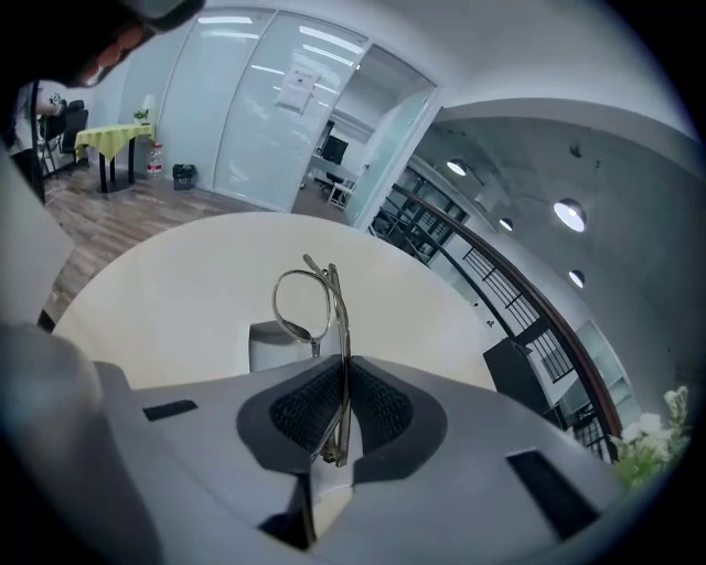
Can you tell how far point x=339, y=131 is from the camera? The camera is 3.39 metres from point x=339, y=131.
camera to the pale box at x=270, y=345 distance pls Approximately 0.16 metres.
Determine the distance from point x=339, y=131 to the pale box at x=270, y=345. ~4.94 metres
